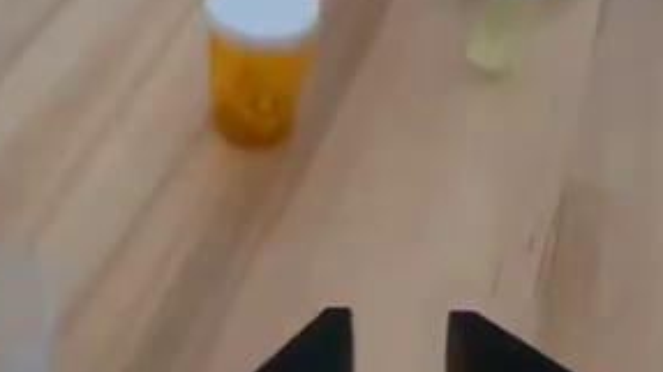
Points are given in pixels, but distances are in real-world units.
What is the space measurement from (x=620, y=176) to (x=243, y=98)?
0.596 ft

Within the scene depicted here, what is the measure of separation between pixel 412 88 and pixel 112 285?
17.4 centimetres

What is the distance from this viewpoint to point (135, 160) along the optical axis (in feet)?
1.04

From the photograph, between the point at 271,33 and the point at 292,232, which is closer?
the point at 271,33

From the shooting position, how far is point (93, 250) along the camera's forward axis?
288 millimetres

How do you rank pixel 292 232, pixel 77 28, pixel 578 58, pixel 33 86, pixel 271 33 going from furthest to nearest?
pixel 578 58
pixel 77 28
pixel 33 86
pixel 292 232
pixel 271 33

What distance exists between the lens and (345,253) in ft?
1.00

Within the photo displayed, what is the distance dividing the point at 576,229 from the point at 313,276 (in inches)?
4.83

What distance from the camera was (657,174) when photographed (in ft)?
1.18

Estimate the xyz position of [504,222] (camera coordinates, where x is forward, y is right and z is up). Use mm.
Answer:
(327, 76, -16)

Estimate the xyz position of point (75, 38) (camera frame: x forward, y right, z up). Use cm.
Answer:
(35.8, -12.1, 7.0)

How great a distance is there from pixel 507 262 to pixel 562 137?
0.09 meters

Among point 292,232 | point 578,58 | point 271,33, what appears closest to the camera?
point 271,33

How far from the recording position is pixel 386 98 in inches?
14.35

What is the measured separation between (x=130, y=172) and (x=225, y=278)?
0.06 m

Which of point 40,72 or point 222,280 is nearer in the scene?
point 222,280

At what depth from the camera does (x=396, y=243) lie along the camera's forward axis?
311mm

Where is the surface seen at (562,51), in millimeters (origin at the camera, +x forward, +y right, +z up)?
(406, 125, 72)

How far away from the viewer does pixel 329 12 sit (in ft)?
1.30

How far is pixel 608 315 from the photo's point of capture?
0.30 meters

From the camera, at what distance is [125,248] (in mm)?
291

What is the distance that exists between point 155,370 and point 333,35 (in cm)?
19.9

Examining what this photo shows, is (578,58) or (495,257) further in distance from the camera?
(578,58)
